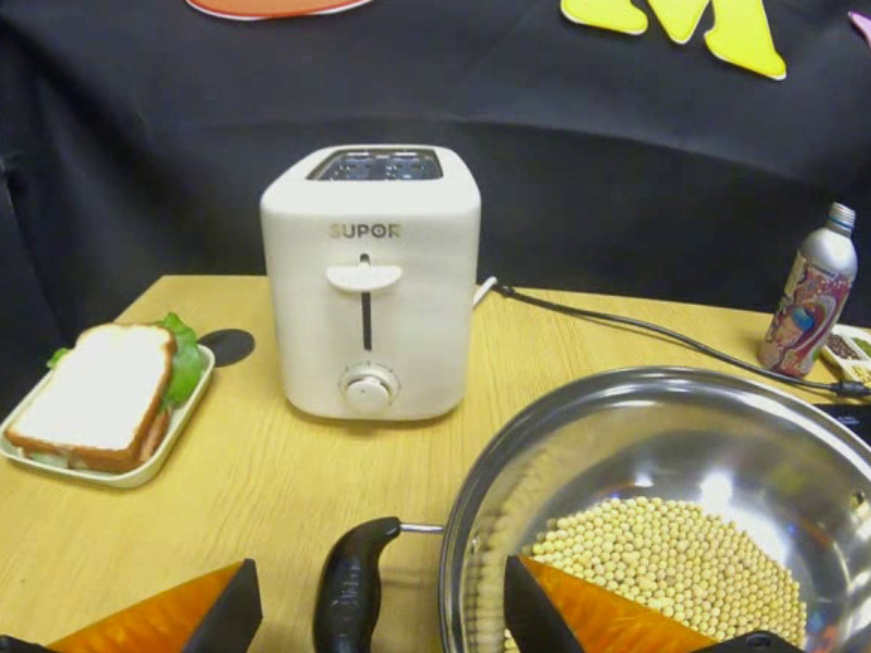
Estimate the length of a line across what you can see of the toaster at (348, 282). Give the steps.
Actual size ≈ 10.9 cm
Edge pixels: (269, 282), (474, 282)
Size in the image = 474 - 269 = 205 px
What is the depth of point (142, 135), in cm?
43.3
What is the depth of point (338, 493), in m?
0.26
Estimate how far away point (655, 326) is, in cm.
40.7
